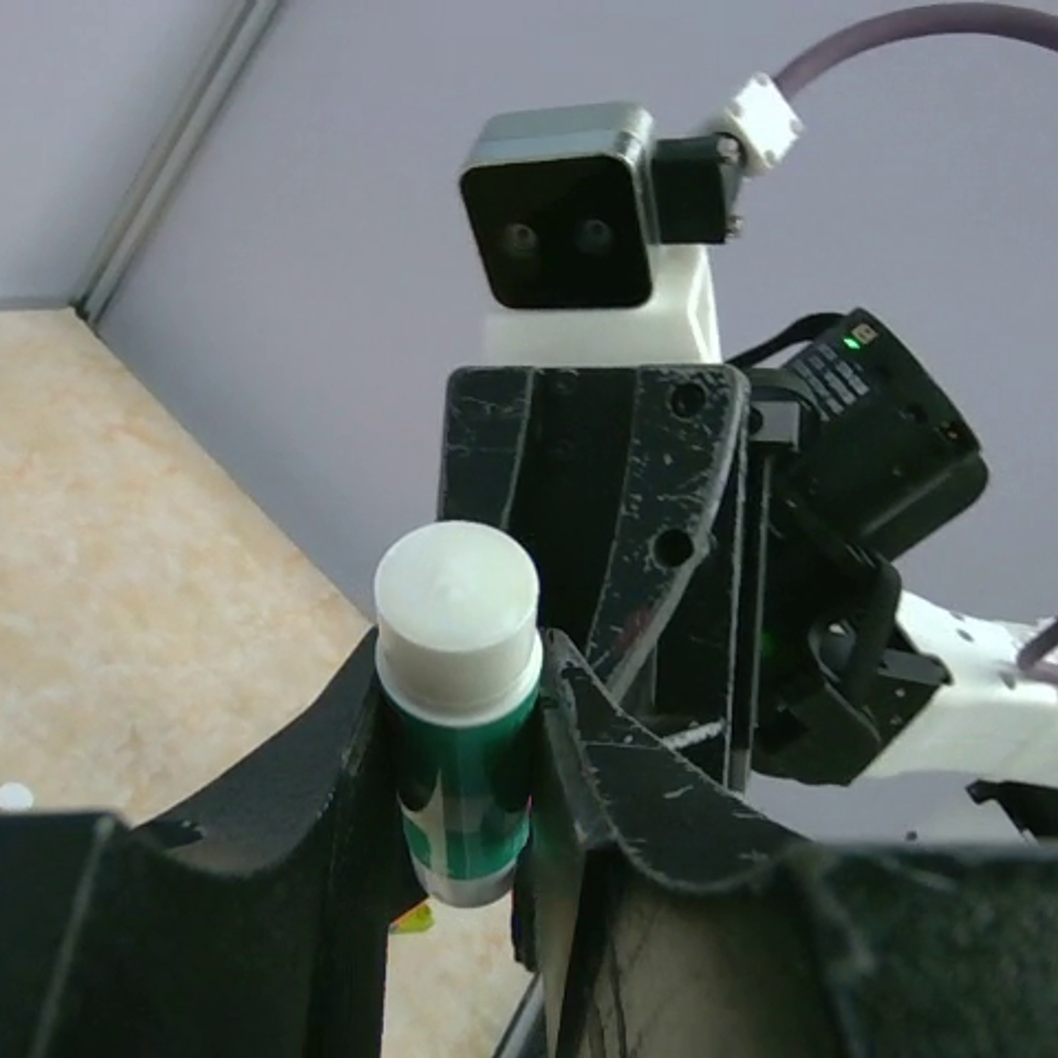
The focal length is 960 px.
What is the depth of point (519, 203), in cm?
21.5
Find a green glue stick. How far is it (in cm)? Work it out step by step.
Location: (463, 728)
Edges: (397, 716), (531, 712)
Size in the image = √((531 − 397)² + (716 − 712)²) = 134 px
Real size ≈ 1.6 cm
Distance from the camera = focal length × real size / size in the image = 960 × 1.6 / 134 = 11.5 cm
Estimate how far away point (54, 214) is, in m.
0.852
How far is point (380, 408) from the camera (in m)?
0.880
